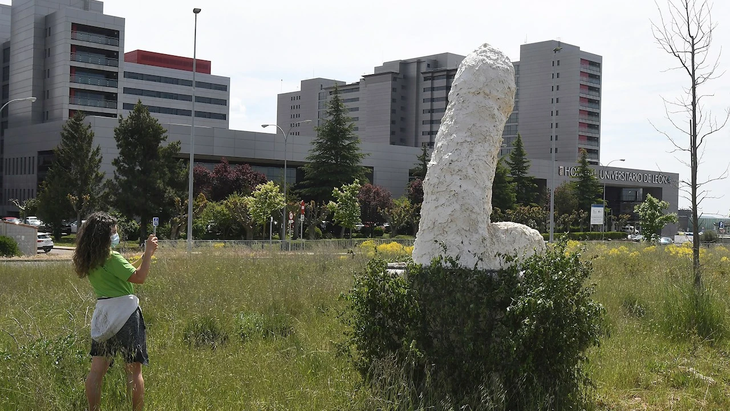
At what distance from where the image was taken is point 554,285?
5.10 m

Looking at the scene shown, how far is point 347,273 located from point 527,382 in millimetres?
6423

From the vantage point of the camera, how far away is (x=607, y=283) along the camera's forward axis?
35.6 feet

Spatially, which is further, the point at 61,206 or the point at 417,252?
the point at 61,206

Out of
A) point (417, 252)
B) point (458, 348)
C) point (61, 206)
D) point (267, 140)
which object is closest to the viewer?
point (458, 348)

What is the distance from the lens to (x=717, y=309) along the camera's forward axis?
8180mm

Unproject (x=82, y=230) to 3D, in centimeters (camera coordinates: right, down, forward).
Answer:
(-223, 20, 501)

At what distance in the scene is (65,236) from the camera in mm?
47562

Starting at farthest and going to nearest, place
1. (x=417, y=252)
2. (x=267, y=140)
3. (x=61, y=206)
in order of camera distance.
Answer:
(x=267, y=140) > (x=61, y=206) > (x=417, y=252)

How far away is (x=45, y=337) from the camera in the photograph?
5.84m

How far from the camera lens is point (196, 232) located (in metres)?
40.8

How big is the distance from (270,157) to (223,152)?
430 cm

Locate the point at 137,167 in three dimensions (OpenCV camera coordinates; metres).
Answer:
(-14.47, -2.41, 40.22)

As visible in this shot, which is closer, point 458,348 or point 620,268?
point 458,348

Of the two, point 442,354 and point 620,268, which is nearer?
point 442,354

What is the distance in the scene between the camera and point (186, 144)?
2031 inches

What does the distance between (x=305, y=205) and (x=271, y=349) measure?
37312 millimetres

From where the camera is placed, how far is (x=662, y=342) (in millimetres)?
7867

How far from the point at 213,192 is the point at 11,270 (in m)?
33.8

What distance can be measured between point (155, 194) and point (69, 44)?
111 ft

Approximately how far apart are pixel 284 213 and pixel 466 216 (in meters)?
35.2

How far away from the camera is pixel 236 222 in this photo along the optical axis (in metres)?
42.5

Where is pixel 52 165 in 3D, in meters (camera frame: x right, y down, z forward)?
(-25.36, -3.27, 51.44)
